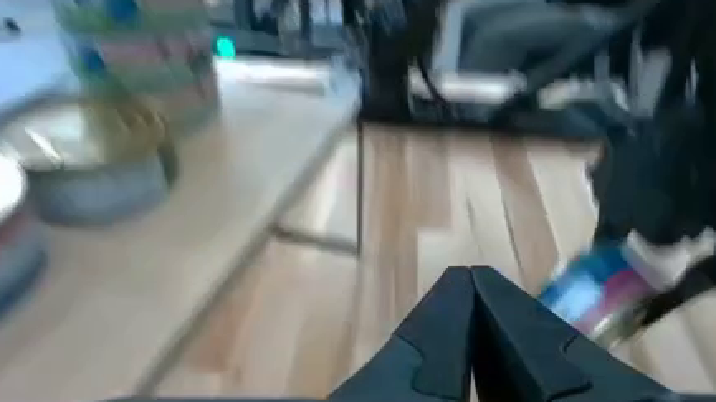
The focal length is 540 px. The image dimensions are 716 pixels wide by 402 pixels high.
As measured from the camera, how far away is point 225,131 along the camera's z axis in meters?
0.362

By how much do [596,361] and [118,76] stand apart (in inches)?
12.70

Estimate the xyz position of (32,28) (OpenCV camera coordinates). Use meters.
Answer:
(-1.956, -1.045, 3.491)

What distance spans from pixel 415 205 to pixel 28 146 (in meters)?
0.345

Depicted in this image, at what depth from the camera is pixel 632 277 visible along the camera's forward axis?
281mm

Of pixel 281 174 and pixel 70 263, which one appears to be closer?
pixel 70 263

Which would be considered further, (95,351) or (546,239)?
(546,239)

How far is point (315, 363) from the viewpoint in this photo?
386 millimetres

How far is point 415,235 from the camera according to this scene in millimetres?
506

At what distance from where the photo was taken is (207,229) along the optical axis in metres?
0.276

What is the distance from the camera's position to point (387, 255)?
1.578 ft

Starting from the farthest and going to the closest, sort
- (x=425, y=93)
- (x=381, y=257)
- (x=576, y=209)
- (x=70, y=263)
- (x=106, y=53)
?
(x=425, y=93) > (x=576, y=209) > (x=381, y=257) > (x=106, y=53) > (x=70, y=263)

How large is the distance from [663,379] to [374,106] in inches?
17.80

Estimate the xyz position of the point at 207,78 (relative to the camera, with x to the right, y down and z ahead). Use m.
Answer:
(-0.095, -0.079, 0.358)

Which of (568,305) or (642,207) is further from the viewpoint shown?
(568,305)

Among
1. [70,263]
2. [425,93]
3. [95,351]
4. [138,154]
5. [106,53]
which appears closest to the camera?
[95,351]

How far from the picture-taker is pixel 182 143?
13.72 inches

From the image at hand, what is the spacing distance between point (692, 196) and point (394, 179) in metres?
0.385

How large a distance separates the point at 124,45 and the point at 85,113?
4.3 cm

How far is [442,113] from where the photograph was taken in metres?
0.675

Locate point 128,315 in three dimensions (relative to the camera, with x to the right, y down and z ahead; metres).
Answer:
(-0.092, 0.046, 0.230)

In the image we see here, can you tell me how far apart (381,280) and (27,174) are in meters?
0.270

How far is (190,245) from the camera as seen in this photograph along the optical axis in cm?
26.6
